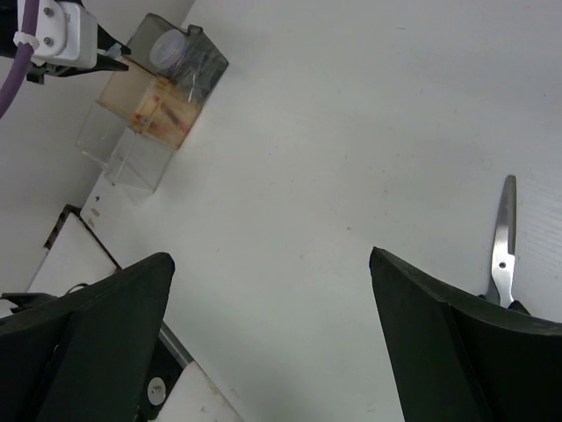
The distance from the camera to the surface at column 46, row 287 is 0.598 m.
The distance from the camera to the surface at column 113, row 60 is 0.381 m.
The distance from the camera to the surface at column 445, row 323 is 0.080 m.
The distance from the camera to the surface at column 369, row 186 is 0.329 m.
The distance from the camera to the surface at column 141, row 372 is 0.116 m.
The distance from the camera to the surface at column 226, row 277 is 0.393 m.
